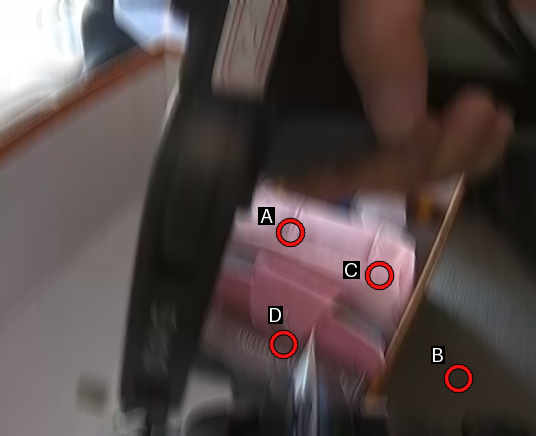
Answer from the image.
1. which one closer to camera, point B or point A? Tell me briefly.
Should be point A.
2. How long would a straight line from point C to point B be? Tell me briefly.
I get 100 mm.
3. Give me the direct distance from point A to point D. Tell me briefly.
Best guess: 46 mm.
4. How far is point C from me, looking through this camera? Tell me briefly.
205 mm or so.
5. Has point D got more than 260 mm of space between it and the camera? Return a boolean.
false
